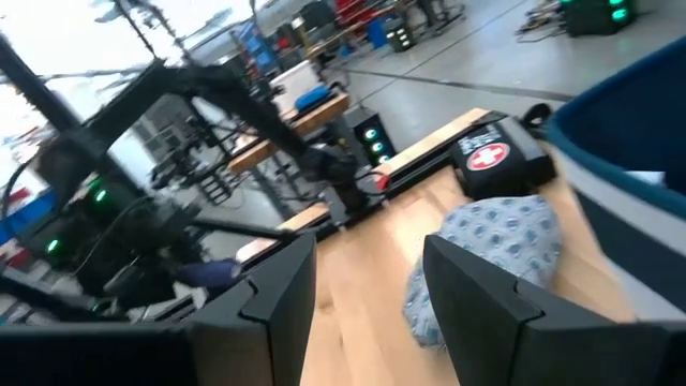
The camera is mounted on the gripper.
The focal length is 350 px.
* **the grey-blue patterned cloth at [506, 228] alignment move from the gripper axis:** 18.8 cm to the right, 13.5 cm down.
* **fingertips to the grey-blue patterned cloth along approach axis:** 28.2 cm.
